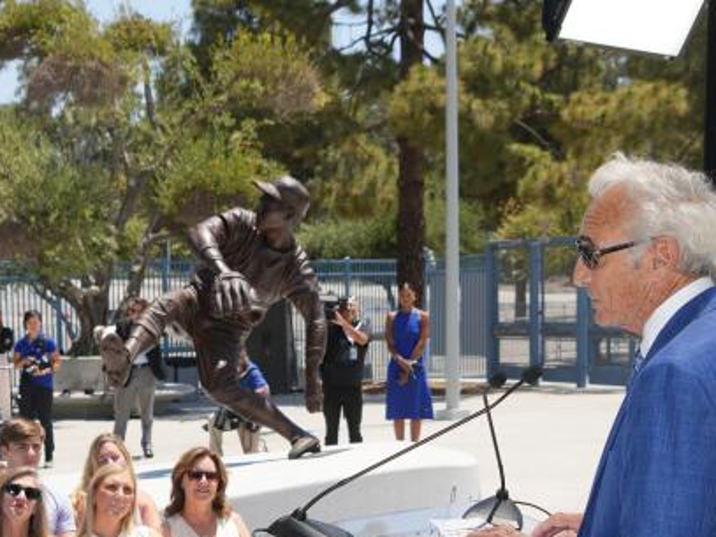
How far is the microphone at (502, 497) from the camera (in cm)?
382.4
